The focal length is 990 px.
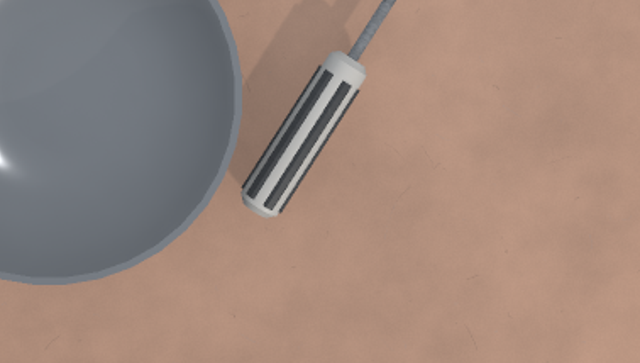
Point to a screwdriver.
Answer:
(310,122)

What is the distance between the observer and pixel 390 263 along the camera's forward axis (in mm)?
463

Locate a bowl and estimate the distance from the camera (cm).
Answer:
(44,90), 44.2 cm

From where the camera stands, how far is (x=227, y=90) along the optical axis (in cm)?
41.1

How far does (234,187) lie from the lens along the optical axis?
45.5 centimetres

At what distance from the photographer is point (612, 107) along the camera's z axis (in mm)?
452

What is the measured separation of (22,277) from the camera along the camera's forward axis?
1.347ft

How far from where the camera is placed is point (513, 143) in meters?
0.454

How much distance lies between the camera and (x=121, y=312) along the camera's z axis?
1.522 feet
